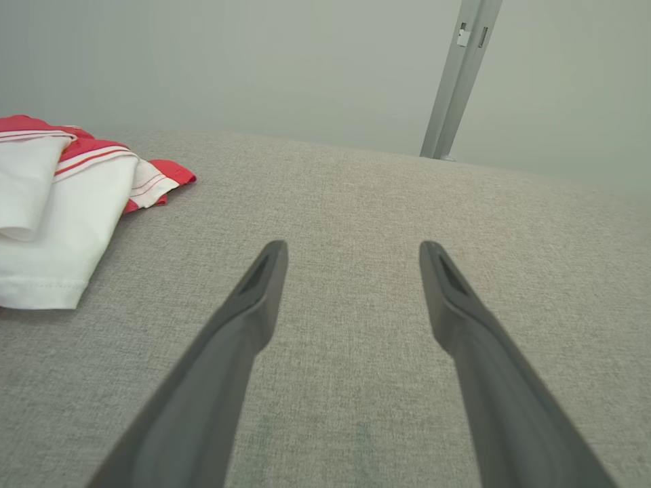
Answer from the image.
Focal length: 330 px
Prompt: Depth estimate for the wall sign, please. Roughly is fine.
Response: no wall sign in this image

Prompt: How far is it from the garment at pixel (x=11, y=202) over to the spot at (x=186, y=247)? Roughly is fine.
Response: 0.09m

